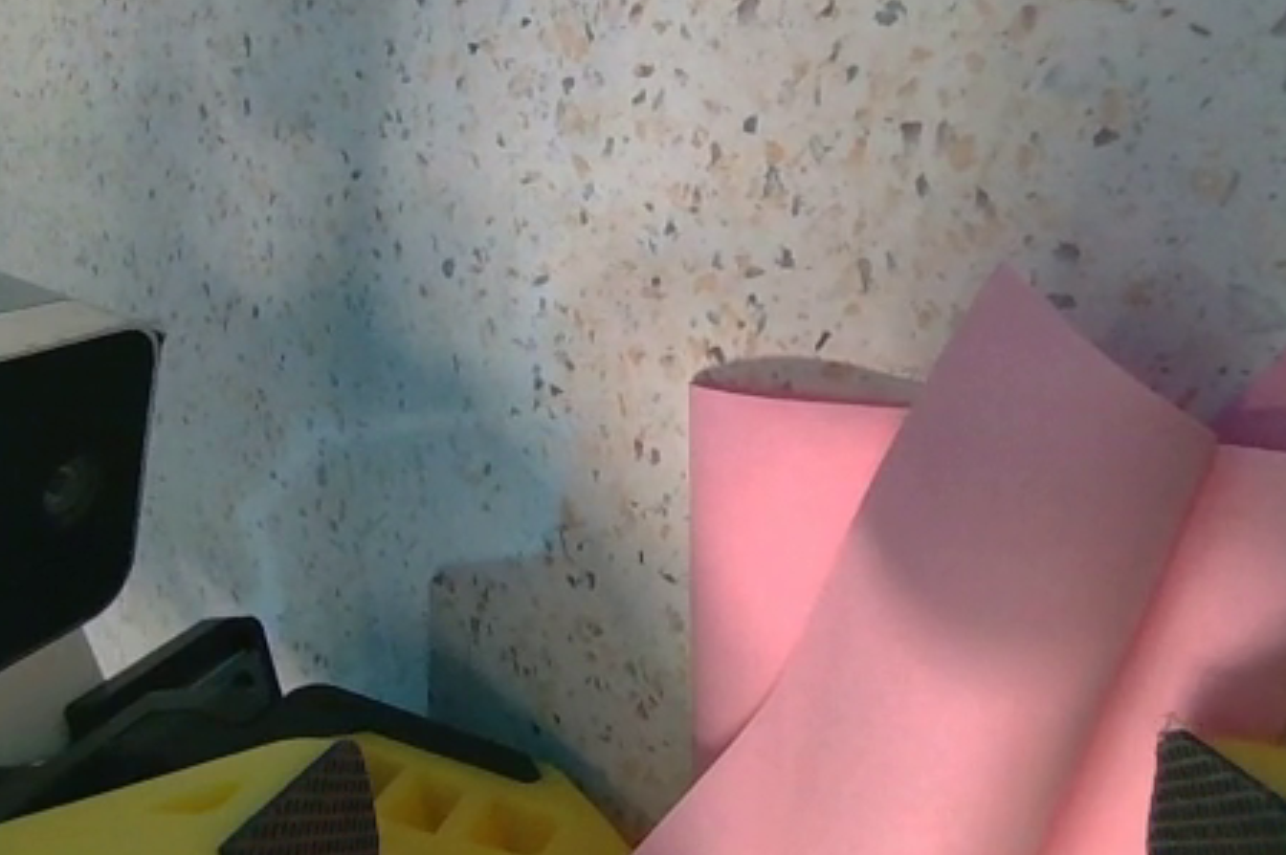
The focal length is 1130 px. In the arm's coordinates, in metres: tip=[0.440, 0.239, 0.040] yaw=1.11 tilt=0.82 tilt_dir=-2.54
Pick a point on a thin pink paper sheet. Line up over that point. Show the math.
Thin pink paper sheet: at (963, 598)
Where the gripper would land: (887, 734)
Error right in the image: about 0.008 m
Error up in the image: about 0.015 m
Image right, in the arm's axes = (cos(yaw), sin(yaw)) = (cos(1.11), sin(1.11)) = (0.445, 0.896)
Image up, in the arm's axes = (-sin(yaw), cos(yaw)) = (-0.896, 0.445)
Move = error right * image right + error up * image up = 0.008 * (0.445, 0.896) + 0.015 * (-0.896, 0.445) = (-0.010, 0.014) m
Target = tip + move = (0.440, 0.239) + (-0.010, 0.014) = (0.430, 0.253) m
Length of the move = sqrt((-0.010)^2 + 0.014^2) = 0.017 m
Already lined up (within 0.02 m)? 0.017 < 0.02, so yes
